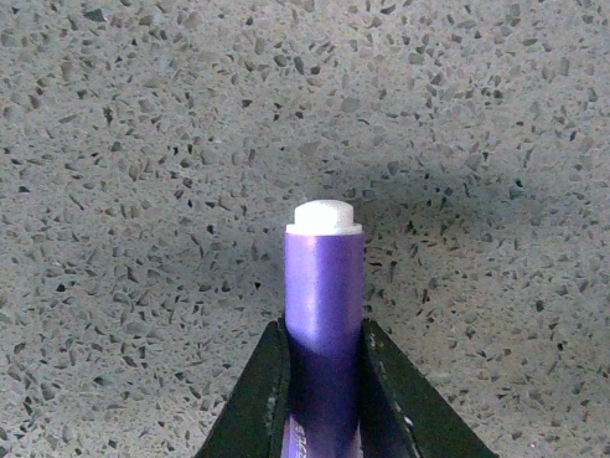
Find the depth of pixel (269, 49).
102 millimeters.
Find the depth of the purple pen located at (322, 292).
89 millimeters.
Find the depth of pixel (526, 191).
112 millimeters.
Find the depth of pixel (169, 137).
100 millimeters.
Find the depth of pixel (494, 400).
114 millimeters.
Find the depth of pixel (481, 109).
109 millimeters.
